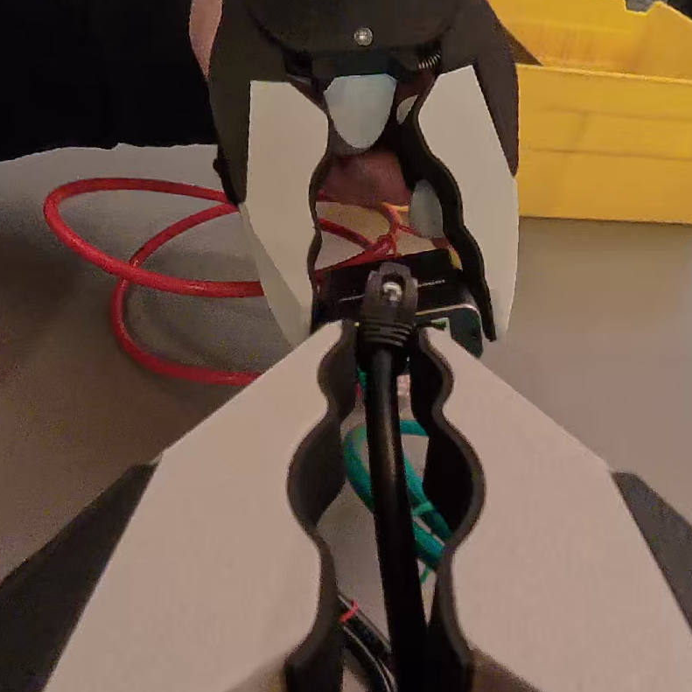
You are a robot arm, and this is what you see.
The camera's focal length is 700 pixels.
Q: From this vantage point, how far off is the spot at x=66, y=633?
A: 7.2 cm
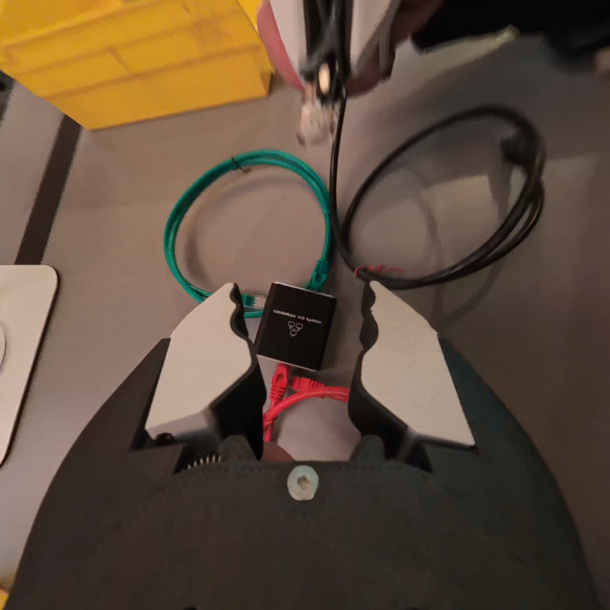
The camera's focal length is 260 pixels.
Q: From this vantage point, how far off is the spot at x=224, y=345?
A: 8.6 cm
